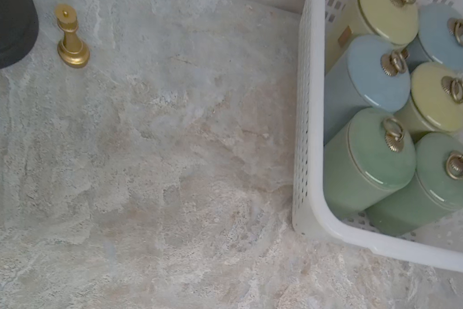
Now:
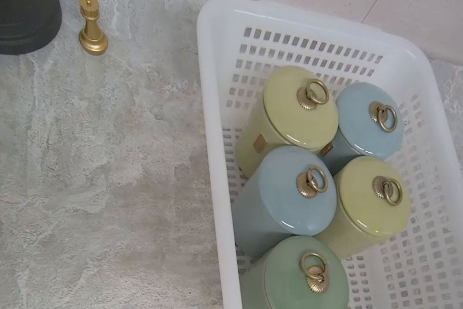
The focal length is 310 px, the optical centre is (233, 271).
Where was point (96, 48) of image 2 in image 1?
[76, 61]
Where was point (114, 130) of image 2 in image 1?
[98, 151]
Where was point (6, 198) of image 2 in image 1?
out of view
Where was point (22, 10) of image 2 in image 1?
out of view
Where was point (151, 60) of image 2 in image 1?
[137, 71]
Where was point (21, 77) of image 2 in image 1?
out of view
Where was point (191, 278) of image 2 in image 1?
out of view
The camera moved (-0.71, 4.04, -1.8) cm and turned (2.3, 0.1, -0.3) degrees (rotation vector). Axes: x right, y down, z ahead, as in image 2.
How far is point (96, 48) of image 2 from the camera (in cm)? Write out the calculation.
In image 1: (76, 61)
Lens distortion: small, but non-square pixels can throw off triangulation
Depth: about 33.2 cm
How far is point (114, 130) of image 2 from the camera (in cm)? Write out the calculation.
In image 1: (98, 151)
Lens distortion: small, but non-square pixels can throw off triangulation
Depth: about 32.6 cm
